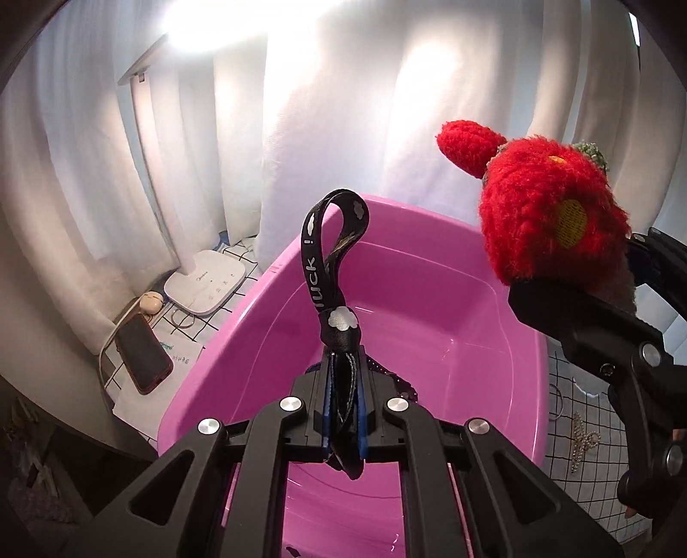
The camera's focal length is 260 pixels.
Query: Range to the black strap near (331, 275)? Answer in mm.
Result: 115 millimeters.
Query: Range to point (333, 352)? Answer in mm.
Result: 108 millimeters.
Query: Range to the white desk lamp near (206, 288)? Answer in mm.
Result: 428 millimeters.
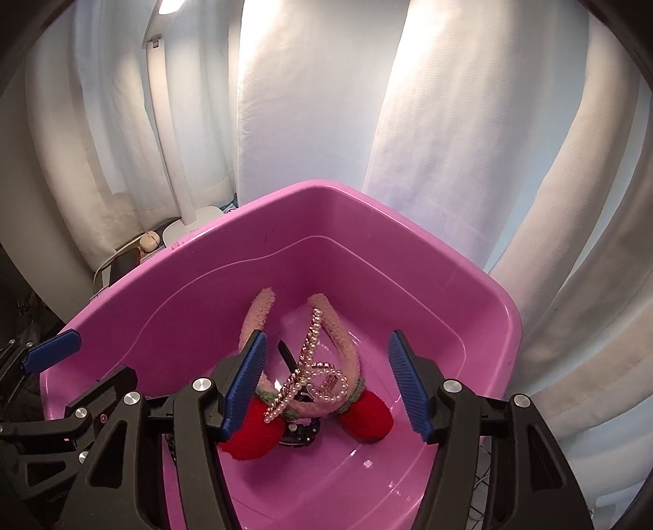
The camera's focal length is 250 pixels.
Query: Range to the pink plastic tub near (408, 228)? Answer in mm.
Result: 211 millimeters.
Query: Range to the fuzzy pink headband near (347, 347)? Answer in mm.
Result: 297 millimeters.
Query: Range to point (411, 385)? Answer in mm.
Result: 85 millimeters.
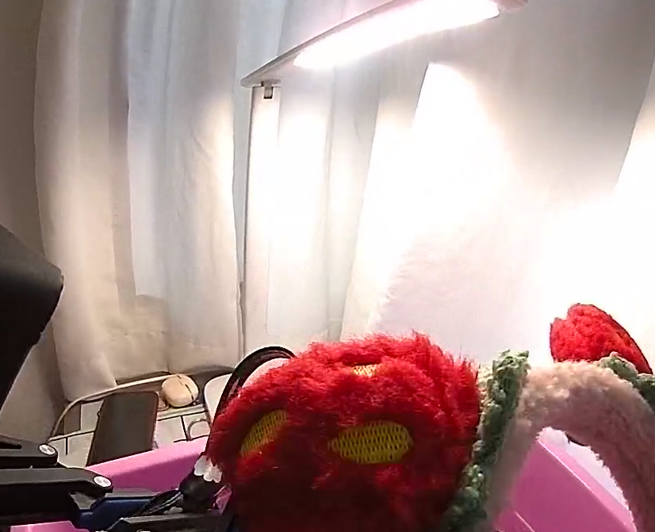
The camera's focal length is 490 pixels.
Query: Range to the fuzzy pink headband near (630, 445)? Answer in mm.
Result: 96 millimeters.
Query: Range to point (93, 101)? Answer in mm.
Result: 506 millimeters.
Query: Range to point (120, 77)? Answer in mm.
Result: 530 millimeters.
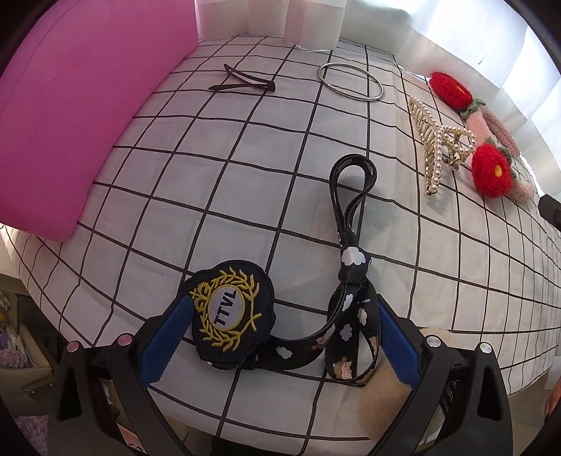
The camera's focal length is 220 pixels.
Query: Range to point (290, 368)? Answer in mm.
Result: 92 millimeters.
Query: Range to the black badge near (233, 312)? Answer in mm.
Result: 99 millimeters.
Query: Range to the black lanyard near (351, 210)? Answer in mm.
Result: 118 millimeters.
